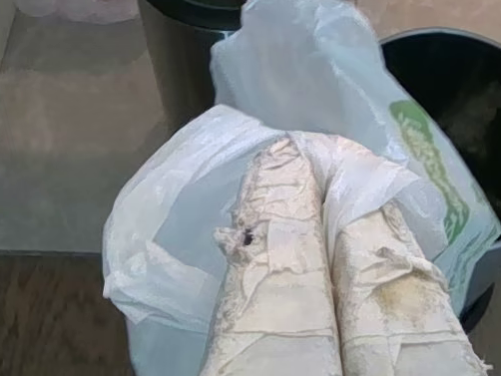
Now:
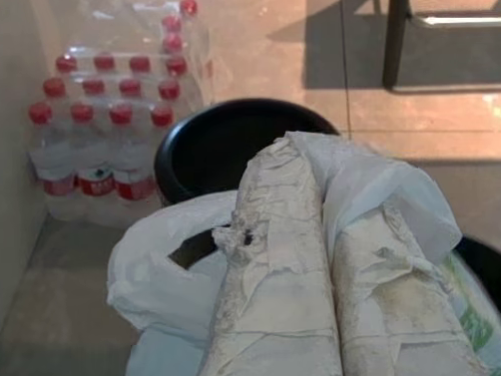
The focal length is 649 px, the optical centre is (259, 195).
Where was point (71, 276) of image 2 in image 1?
[49, 79]
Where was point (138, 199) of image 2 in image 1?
out of view
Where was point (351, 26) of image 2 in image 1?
out of view
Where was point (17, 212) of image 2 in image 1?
out of view
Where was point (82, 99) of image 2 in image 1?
out of view
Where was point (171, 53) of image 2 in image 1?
out of view
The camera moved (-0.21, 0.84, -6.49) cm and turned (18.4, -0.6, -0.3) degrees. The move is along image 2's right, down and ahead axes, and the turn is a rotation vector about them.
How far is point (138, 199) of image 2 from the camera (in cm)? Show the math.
Same point in image 1: out of view, so can't triangulate
Depth ~ 101.6 cm
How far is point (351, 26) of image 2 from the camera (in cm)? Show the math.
Same point in image 1: out of view, so can't triangulate
Depth ~ 148.4 cm
